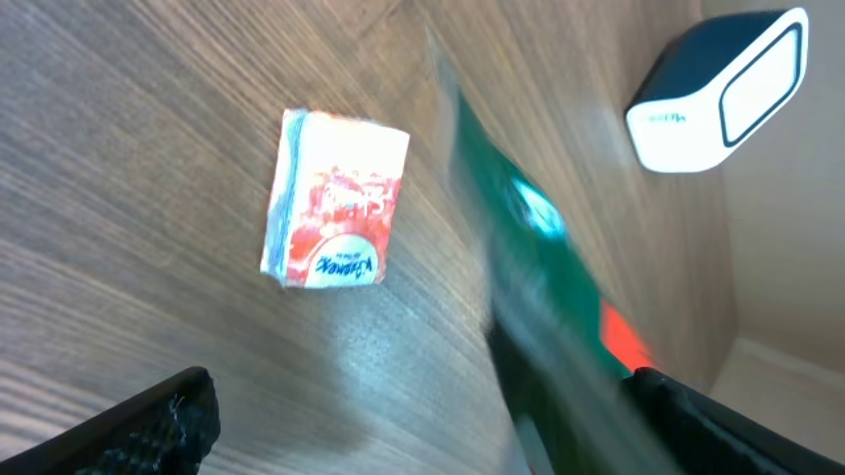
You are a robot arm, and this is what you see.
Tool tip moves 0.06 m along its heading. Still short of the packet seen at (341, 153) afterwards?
Yes.

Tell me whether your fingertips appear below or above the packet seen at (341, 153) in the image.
Below.

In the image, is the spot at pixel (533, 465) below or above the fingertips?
Below.

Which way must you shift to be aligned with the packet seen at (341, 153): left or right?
Left.

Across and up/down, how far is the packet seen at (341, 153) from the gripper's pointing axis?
Left by 0.034 m, up by 0.025 m.

